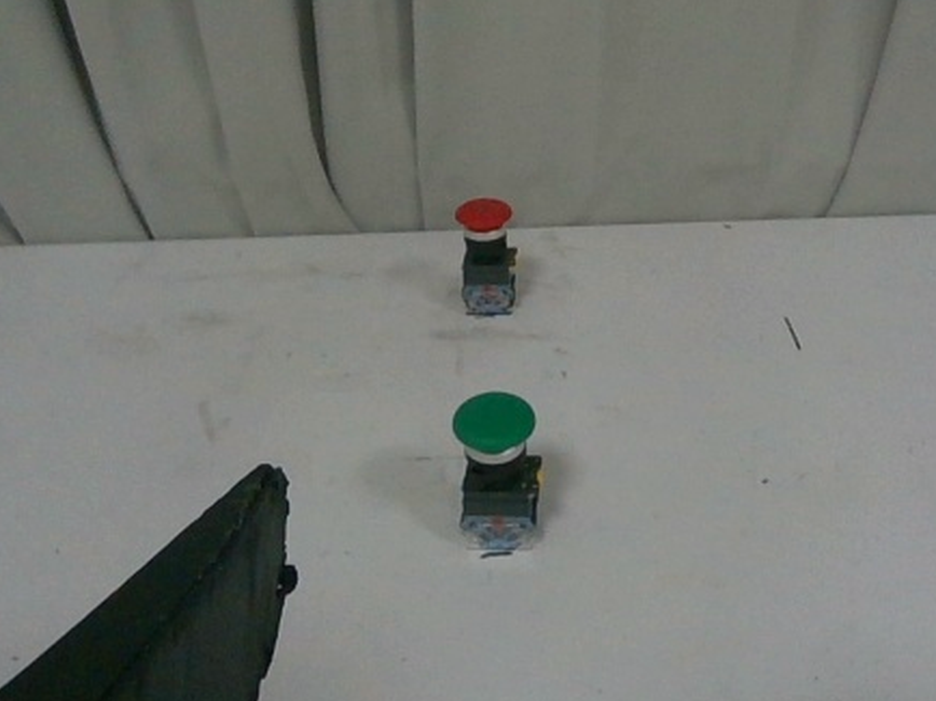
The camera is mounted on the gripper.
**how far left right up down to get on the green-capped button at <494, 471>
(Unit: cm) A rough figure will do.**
3 to the left / 20 down

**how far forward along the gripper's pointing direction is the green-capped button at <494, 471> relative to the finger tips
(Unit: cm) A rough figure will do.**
22

